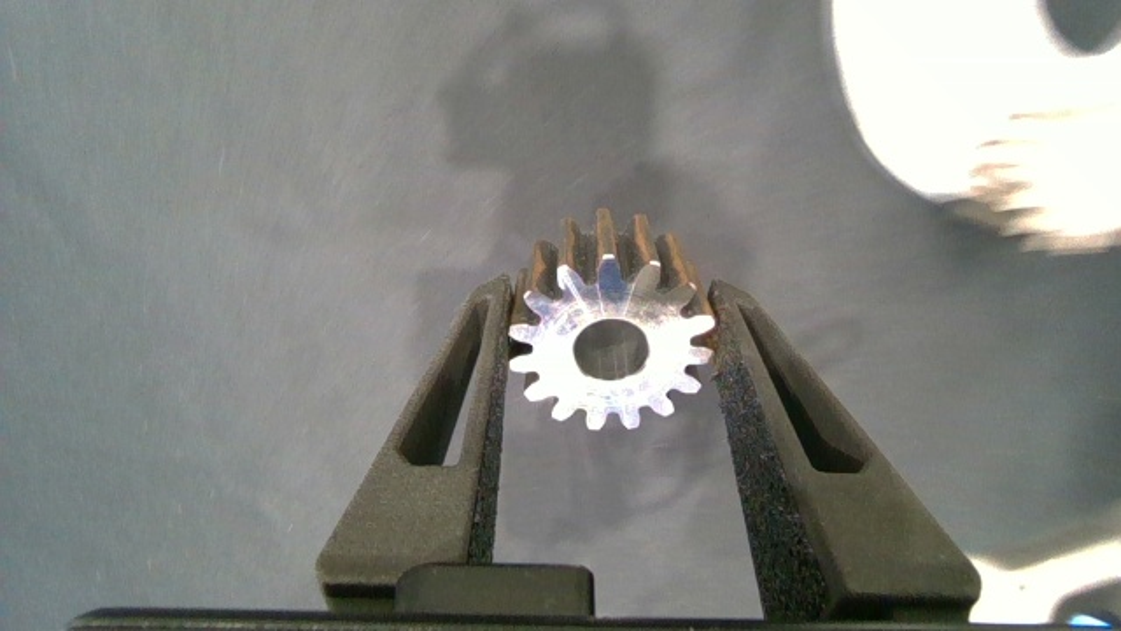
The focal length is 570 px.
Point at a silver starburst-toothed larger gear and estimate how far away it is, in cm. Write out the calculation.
Position in the image: (617, 326)
Endpoints: (596, 427), (628, 234)
Apparent size = sqrt((628 - 596)**2 + (427 - 234)**2) = 196 px
Real size ~ 4.2 cm
Depth = focal length * real size / apparent size = 570 * 4.2 / 196 = 12.2 cm
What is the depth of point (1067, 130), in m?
0.173
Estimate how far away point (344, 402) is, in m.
0.201
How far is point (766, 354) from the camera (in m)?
0.100
